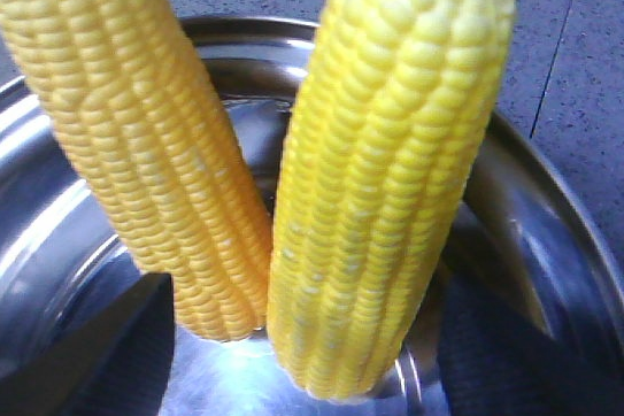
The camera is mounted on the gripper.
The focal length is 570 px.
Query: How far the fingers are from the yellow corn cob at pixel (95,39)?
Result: Around 3.3 inches.
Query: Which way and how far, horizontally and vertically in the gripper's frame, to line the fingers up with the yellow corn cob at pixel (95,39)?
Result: Left 2.1 inches, then up 2.1 inches.
